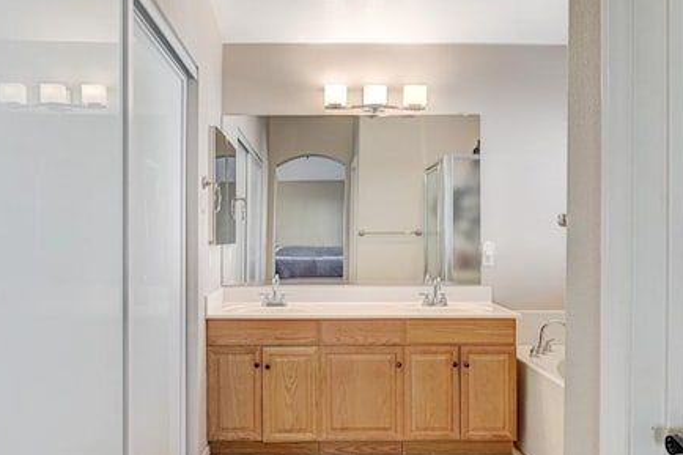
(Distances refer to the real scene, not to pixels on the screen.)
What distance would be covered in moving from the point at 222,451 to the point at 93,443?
1.74 meters

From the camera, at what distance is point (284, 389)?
308cm

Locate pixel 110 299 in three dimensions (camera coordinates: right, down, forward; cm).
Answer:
(-68, 21, 162)

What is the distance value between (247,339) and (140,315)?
44.9 inches

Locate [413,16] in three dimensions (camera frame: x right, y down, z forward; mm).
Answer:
(409, -1222, 3344)

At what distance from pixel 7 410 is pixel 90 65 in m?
0.89

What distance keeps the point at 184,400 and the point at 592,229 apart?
2.22 m

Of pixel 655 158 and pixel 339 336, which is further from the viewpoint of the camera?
pixel 339 336

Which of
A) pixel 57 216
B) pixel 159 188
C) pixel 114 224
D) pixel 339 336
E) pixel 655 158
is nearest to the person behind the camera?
pixel 655 158

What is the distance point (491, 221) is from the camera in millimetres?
3807

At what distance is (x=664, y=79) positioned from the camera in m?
0.95

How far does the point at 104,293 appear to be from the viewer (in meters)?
1.57

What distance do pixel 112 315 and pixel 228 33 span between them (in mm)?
2436

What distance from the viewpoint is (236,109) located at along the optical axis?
3.74m

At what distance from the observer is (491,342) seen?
3.17 metres

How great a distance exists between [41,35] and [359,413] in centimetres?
251

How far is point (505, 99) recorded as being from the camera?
3832mm

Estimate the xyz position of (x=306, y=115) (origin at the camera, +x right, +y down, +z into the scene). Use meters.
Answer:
(-0.24, -0.74, 3.78)

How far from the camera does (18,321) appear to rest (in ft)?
3.55

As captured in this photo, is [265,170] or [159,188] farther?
[265,170]

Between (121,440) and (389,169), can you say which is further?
(389,169)

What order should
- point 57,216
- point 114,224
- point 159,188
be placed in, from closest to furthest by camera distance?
1. point 57,216
2. point 114,224
3. point 159,188

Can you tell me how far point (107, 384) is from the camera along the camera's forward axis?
1.60m
